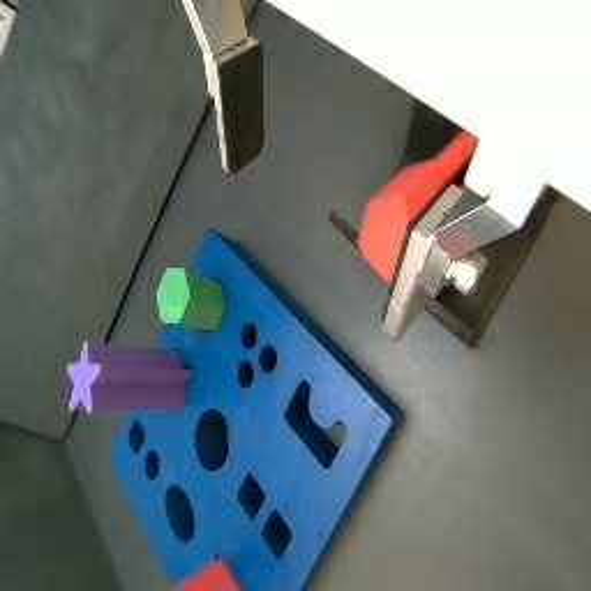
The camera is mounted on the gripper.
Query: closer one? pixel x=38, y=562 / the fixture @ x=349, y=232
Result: The fixture @ x=349, y=232 is the nearer one.
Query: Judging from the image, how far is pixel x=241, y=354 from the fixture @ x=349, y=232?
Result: Estimated: 13.2 centimetres.
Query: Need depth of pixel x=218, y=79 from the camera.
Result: Pixel x=218, y=79 sits about 15.2 centimetres away.
